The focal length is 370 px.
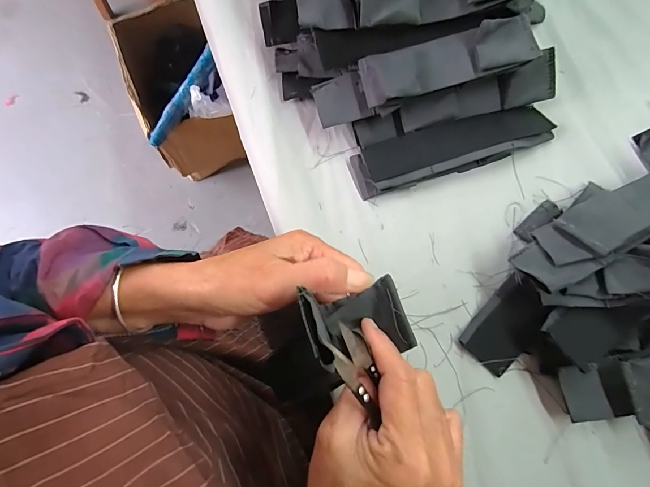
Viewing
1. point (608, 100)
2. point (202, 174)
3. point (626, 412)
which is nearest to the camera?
point (626, 412)

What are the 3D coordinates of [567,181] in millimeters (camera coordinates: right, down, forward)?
(233, -60, 357)

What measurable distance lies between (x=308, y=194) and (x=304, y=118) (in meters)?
0.087

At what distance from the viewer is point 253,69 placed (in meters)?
0.398

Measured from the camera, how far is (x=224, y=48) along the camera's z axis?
0.417 meters

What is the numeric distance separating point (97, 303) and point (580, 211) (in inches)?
14.43

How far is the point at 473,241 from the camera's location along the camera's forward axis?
34.5 centimetres

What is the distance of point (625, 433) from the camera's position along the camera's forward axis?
0.978ft

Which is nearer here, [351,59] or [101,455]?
[101,455]

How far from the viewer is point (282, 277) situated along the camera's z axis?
0.689ft

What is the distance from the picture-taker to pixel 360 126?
0.360 metres

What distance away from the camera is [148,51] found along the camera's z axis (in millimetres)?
1125

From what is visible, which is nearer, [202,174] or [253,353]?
[253,353]

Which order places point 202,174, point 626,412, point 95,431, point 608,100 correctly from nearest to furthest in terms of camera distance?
point 95,431 → point 626,412 → point 608,100 → point 202,174

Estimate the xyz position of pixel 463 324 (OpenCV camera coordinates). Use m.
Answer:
(0.120, 0.070, 0.323)

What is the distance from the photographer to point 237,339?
0.391 m

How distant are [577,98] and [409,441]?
0.393m

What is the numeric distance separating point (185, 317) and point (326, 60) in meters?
0.257

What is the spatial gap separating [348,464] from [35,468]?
140 mm

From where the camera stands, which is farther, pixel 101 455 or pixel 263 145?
pixel 263 145

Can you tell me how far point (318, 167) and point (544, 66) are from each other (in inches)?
9.07

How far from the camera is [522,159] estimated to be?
1.199 feet

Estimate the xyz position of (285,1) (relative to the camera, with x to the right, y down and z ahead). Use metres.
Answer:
(-0.039, -0.243, 0.372)
